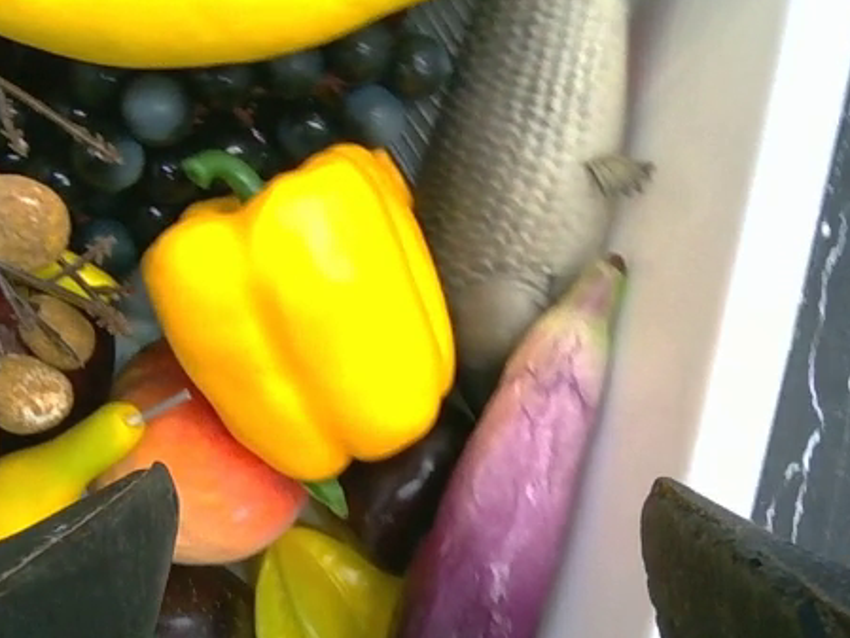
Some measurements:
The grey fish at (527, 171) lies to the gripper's right.
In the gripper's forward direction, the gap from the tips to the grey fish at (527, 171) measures 11.6 cm.
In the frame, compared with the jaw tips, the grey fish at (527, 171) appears higher.
